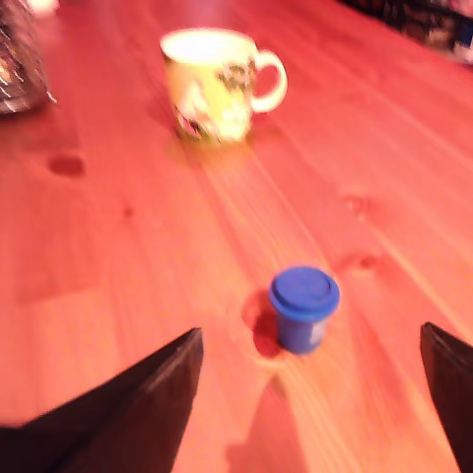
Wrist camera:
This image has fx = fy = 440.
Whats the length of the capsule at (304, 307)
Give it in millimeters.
approx. 48 mm
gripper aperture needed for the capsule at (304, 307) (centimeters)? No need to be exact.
approx. 3 cm
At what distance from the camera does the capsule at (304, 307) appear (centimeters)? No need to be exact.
approx. 21 cm
